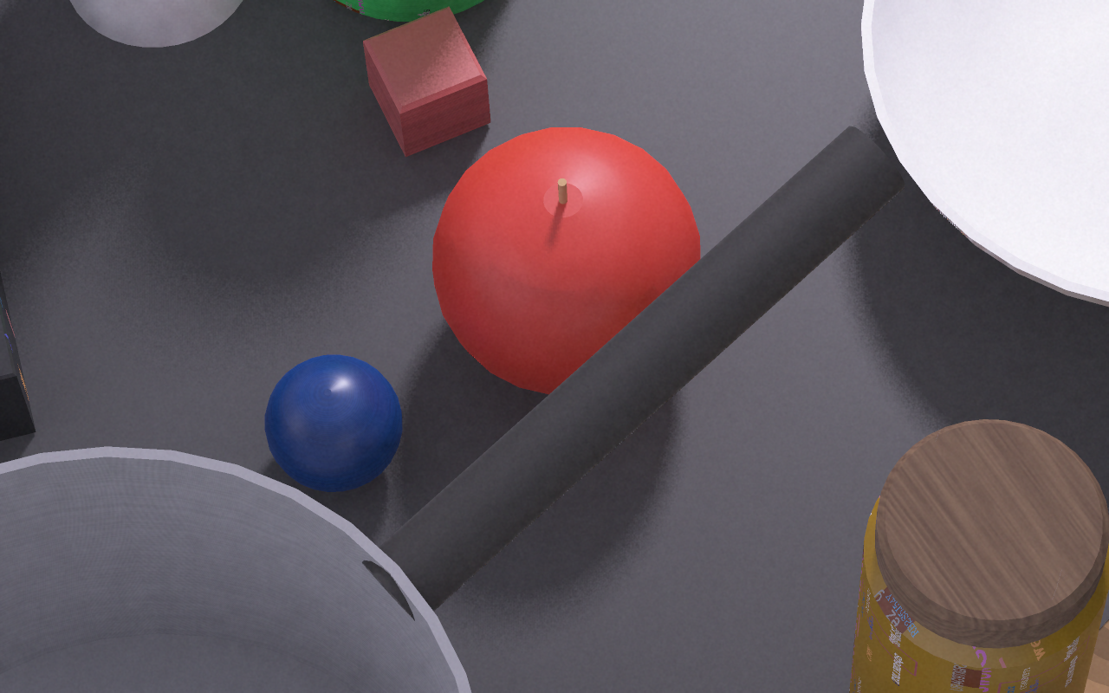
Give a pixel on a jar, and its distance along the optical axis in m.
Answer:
[982,566], 0.949 m

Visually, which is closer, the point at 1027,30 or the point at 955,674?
the point at 955,674

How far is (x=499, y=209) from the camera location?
1086 mm

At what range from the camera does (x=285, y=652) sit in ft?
3.59

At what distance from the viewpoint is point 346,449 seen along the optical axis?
109.3cm

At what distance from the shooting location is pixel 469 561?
98.9cm

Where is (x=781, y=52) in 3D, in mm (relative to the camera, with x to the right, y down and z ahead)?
(70, -91, 1187)

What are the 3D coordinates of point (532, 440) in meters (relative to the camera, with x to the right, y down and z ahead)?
(-0.006, 0.024, 0.992)

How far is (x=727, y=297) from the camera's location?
1.00 m

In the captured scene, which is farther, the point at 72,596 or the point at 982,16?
the point at 982,16

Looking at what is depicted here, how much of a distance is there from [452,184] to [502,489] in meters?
0.20

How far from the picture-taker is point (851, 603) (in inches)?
43.38

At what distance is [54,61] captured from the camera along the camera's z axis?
1.19 m

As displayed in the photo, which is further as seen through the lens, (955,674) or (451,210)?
(451,210)

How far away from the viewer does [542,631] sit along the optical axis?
3.612ft

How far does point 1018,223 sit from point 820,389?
7.8cm

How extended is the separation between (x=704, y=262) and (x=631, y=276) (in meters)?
0.08
